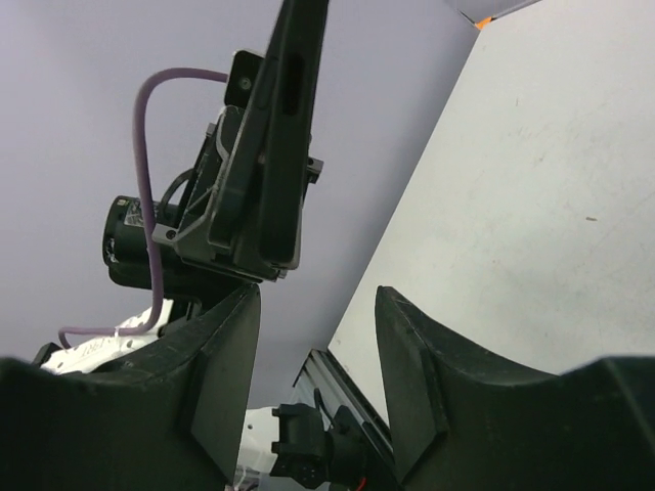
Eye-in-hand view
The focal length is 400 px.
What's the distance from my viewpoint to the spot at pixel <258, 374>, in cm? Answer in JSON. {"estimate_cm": 81.4}
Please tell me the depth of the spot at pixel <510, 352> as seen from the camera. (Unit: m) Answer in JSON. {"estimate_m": 0.442}
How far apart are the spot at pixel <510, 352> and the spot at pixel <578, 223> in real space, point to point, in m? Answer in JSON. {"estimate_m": 0.158}
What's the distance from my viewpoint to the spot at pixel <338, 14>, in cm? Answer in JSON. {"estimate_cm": 72.6}
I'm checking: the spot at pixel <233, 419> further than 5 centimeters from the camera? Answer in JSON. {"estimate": true}
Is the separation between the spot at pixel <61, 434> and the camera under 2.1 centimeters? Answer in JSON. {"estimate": false}
